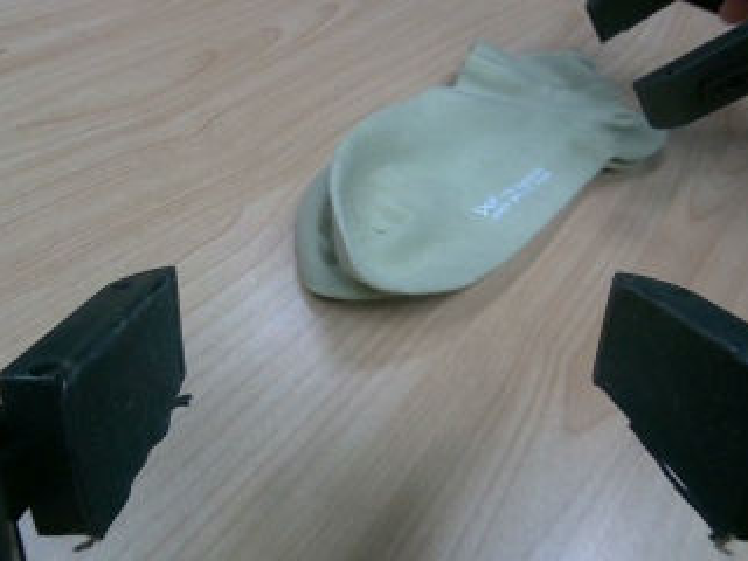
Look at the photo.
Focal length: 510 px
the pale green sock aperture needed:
7.5 centimeters
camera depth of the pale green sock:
19.7 centimeters
